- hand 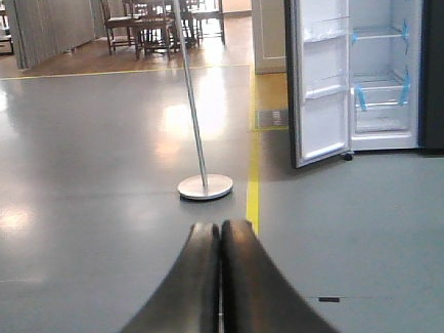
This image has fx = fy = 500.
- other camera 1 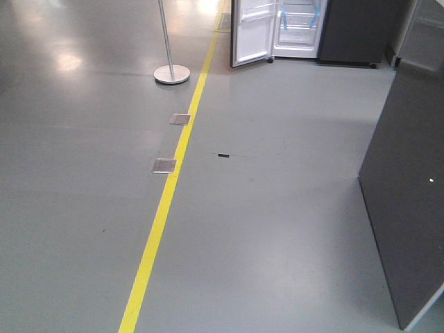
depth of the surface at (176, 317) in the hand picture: 0.08 m
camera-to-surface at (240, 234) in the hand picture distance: 0.11 m
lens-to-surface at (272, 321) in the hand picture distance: 0.08 m
